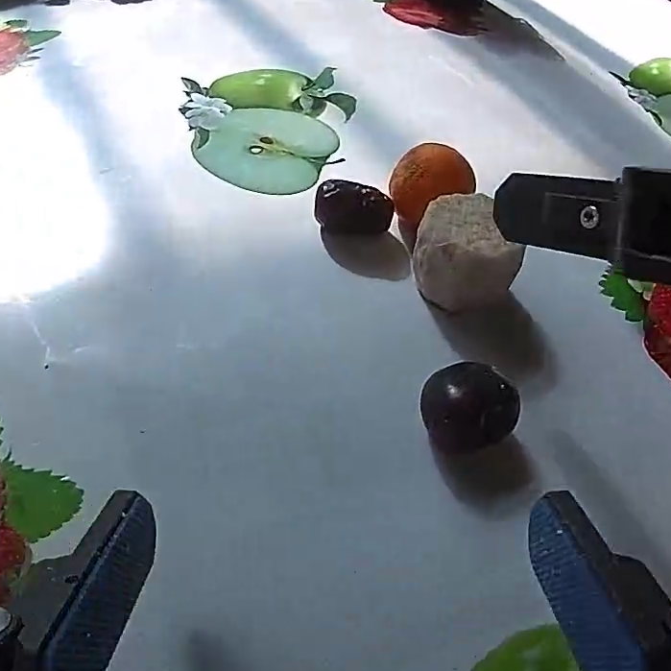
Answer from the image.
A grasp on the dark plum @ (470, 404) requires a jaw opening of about 27 mm.
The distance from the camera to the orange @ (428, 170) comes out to 191 mm.
